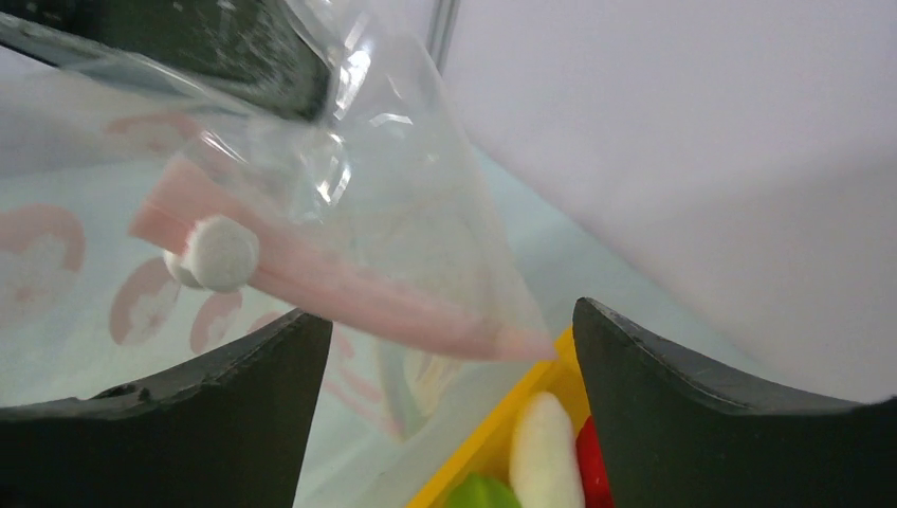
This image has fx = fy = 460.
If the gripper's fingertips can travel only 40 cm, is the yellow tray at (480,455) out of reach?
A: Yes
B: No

B

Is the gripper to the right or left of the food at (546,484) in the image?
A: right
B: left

B

